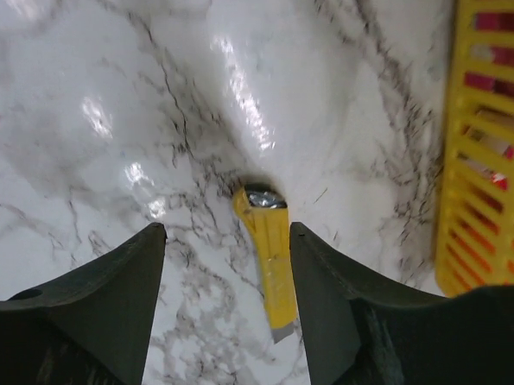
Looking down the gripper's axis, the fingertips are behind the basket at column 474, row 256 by 2.0 centimetres.
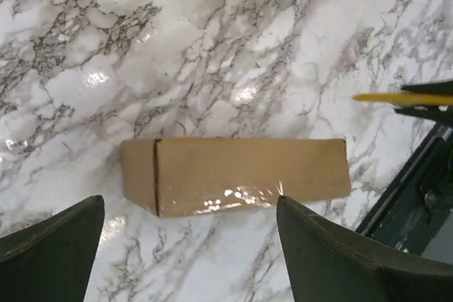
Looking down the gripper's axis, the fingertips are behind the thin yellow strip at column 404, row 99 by 13.2 centimetres.
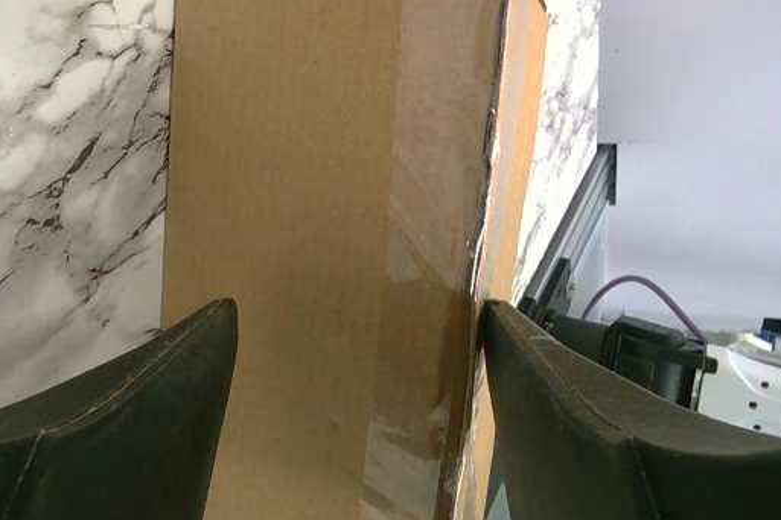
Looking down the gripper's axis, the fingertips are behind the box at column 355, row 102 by 3.5 centimetres.
